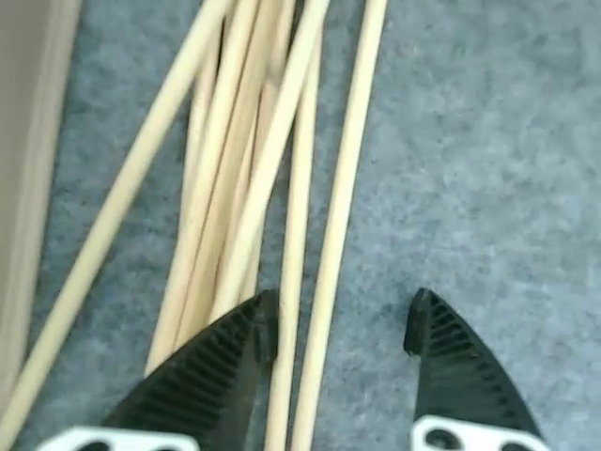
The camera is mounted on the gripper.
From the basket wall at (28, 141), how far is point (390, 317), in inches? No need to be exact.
about 5 in
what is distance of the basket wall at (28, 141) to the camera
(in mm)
about 122 mm
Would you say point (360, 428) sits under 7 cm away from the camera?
nope
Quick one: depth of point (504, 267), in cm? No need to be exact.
about 13 cm
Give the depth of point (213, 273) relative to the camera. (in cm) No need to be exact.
about 13 cm
